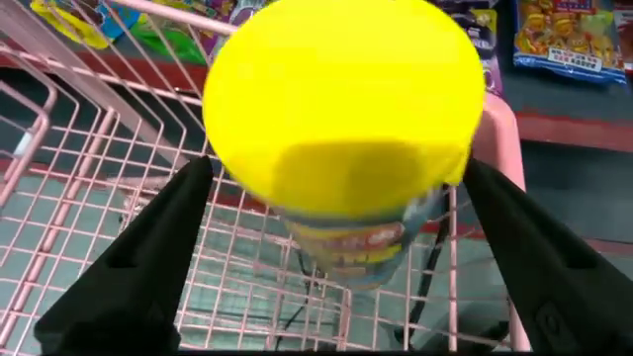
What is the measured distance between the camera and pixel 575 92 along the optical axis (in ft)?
1.503

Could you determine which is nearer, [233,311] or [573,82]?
[573,82]

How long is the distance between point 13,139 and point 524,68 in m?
1.188

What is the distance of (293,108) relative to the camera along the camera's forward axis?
0.260 feet

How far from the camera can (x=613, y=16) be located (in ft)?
1.603

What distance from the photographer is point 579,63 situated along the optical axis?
0.444m

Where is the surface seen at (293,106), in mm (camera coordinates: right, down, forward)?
(-6, -19, 79)

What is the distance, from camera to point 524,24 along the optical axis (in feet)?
1.521

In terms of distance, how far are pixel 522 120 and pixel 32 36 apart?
0.550 m

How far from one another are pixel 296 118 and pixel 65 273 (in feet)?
3.423

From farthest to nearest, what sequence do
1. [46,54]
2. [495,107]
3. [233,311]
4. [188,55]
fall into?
[233,311] > [188,55] > [46,54] > [495,107]

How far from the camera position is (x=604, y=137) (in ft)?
1.530

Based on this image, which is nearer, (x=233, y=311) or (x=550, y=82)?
(x=550, y=82)

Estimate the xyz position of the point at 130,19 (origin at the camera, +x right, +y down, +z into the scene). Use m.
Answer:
(-0.262, -0.232, 0.444)

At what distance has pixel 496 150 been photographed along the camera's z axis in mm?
181

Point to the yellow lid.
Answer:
(340, 99)

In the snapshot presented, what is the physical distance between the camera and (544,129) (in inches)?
18.07

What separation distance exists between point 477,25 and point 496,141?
0.394 m
